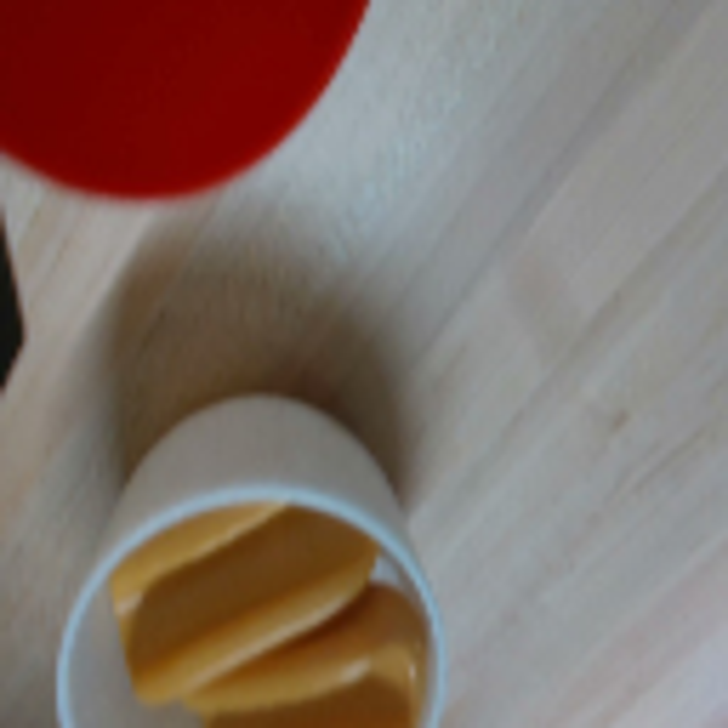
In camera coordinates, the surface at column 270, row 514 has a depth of 8 in.
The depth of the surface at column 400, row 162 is 7 in.
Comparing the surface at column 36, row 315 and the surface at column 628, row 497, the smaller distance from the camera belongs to the surface at column 36, row 315.
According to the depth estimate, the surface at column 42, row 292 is 7 in from the camera.
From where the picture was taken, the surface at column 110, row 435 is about 8 in away.
